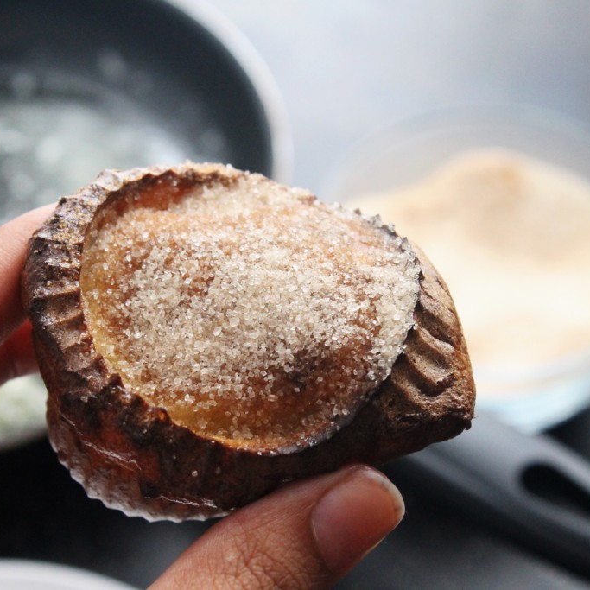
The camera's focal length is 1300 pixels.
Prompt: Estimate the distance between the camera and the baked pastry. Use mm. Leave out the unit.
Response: 224

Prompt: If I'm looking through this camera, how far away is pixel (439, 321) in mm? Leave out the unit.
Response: 227

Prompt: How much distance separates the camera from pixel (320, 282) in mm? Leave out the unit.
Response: 226

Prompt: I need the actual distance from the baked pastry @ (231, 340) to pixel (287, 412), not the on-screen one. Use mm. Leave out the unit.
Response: 16

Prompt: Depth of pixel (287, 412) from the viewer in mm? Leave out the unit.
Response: 226

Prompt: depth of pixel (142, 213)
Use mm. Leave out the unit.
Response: 240

